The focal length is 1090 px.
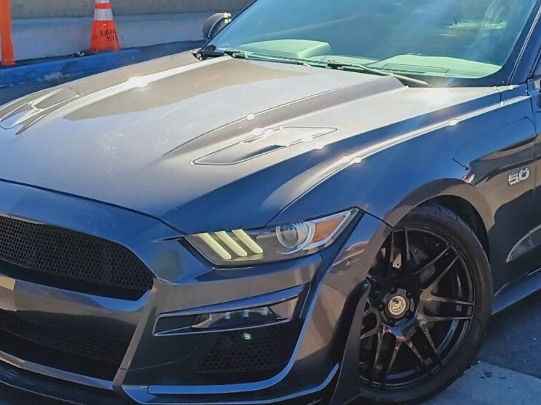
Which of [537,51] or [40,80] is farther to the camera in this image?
[40,80]

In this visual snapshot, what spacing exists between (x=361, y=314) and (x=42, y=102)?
1779mm

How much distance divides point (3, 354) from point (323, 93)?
1593mm

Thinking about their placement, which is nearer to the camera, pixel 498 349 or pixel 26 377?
pixel 26 377

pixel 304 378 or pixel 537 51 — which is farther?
pixel 537 51

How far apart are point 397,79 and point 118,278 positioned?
1.62 meters

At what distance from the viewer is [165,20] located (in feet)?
40.4

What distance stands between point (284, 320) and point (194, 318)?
0.29 m

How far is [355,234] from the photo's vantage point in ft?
12.0

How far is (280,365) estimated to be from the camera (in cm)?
361

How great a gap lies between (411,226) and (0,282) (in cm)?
146

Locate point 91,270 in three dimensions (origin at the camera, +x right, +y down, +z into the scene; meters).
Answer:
(-0.59, 0.23, 3.66)

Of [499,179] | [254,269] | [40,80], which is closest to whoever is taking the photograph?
[254,269]

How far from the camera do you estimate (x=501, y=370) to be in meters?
4.37

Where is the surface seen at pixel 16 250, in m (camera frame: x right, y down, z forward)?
(-0.89, 0.17, 3.86)

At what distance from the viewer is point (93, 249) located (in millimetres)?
3659

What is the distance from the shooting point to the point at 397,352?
3993 mm

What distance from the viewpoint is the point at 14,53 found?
11256 mm

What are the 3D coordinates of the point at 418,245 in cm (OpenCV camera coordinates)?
(55, 16, 402)

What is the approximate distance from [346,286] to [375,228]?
0.23 m

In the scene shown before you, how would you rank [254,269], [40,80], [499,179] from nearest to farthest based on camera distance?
[254,269], [499,179], [40,80]

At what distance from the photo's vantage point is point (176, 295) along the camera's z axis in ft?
11.5

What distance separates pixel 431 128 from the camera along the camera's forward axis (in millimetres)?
4106
